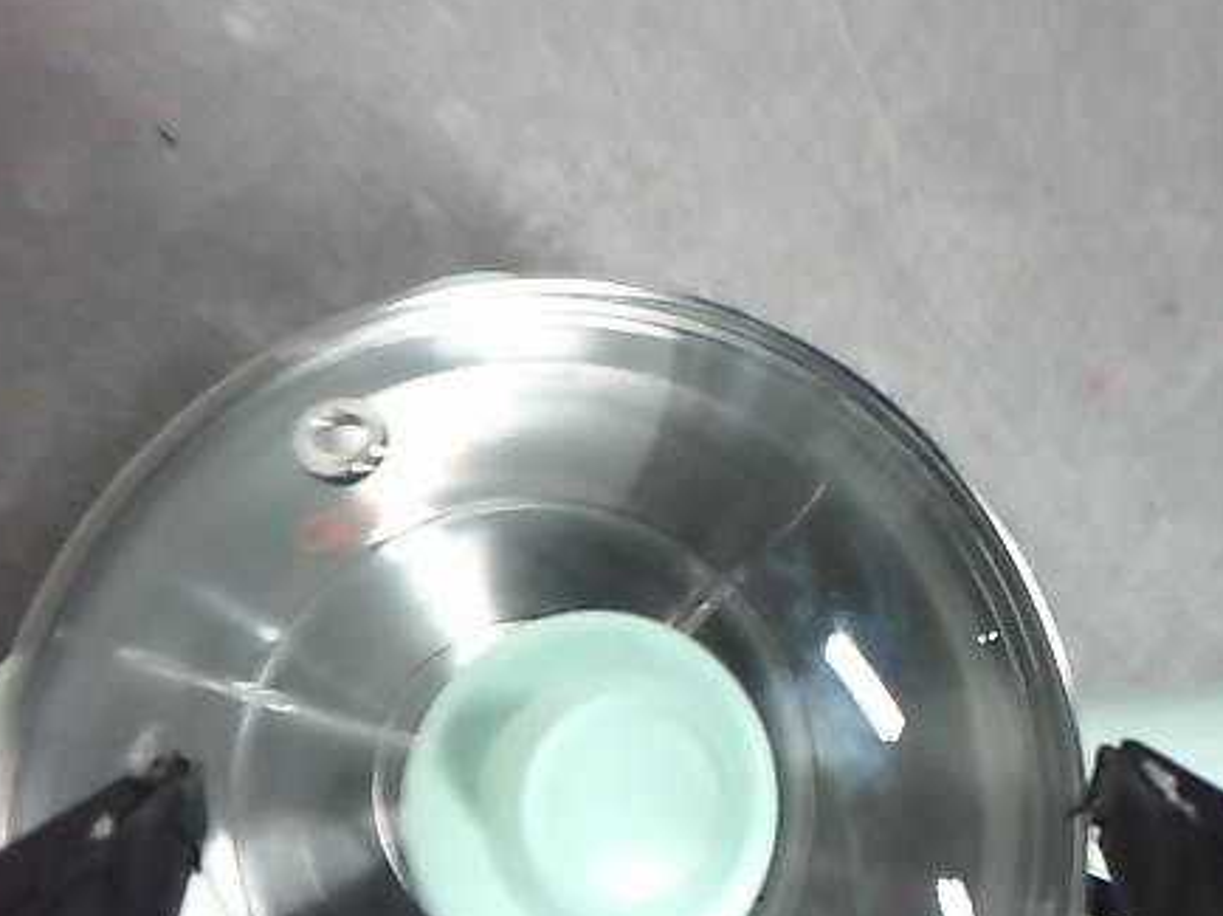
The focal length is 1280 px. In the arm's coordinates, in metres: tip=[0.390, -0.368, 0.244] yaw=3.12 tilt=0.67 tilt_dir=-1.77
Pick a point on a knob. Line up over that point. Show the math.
Knob: pixel (587, 801)
Spot straight below the gripper: (634, 802)
Error right in the image ~ -0.005 m
Error up in the image ~ 0.000 m
Image right, in the arm's axes = (cos(yaw), sin(yaw)) = (cos(3.12), sin(3.12)) = (-1.000, 0.022)
Image up, in the arm's axes = (-sin(yaw), cos(yaw)) = (-0.022, -1.000)
Move = error right * image right + error up * image up = -0.005 * (-1.000, 0.022) + 0.000 * (-0.022, -1.000) = (0.005, 0.000) m
New position = tip + move = (0.390, -0.368) + (0.005, 0.000) = (0.395, -0.368) m
Distance to move = sqrt(0.005**2 + 0.000**2) = 0.005 m
Lined up already (within 0.02 m)? 0.005 < 0.02, so yes
